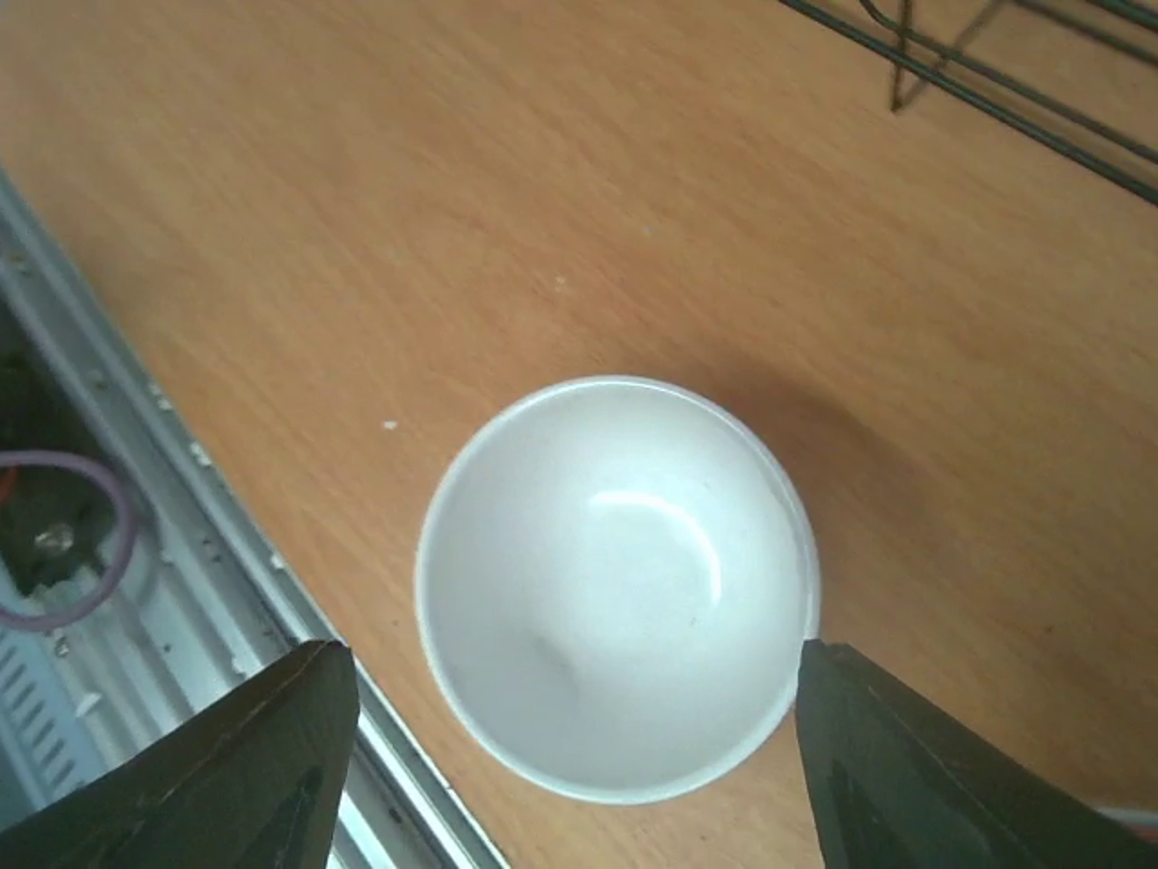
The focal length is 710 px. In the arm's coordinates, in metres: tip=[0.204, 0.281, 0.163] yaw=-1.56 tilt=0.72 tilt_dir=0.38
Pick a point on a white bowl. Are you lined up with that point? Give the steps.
White bowl: pixel (621, 578)
Spot straight below the gripper: (714, 626)
Error right in the image ≈ -0.032 m
Error up in the image ≈ 0.014 m
Image right, in the arm's axes = (cos(yaw), sin(yaw)) = (cos(-1.56), sin(-1.56)) = (0.011, -1.000)
Image up, in the arm's axes = (-sin(yaw), cos(yaw)) = (1.000, 0.011)
Move = error right * image right + error up * image up = -0.032 * (0.011, -1.000) + 0.014 * (1.000, 0.011) = (0.014, 0.032) m
New position = tip + move = (0.204, 0.281) + (0.014, 0.032) = (0.218, 0.313) m
Length of the move = sqrt(0.014^2 + 0.032^2) = 0.035 m
Lined up (within 0.02 m)? 0.035 >= 0.02, so no
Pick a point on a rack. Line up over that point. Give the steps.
Rack: pixel (996, 95)
Spot straight below the gripper: (714, 626)
Error right in the image ≈ 0.101 m
Error up in the image ≈ 0.175 m
Image right, in the arm's axes = (cos(yaw), sin(yaw)) = (cos(-1.56), sin(-1.56)) = (0.011, -1.000)
Image up, in the arm's axes = (-sin(yaw), cos(yaw)) = (1.000, 0.011)
Move = error right * image right + error up * image up = 0.101 * (0.011, -1.000) + 0.175 * (1.000, 0.011) = (0.176, -0.099) m
New position = tip + move = (0.204, 0.281) + (0.176, -0.099) = (0.380, 0.182) m
Length of the move = sqrt(0.176^2 + (-0.099)^2) = 0.202 m
Lined up before the move (within 0.02 m)? 0.202 >= 0.02, so no
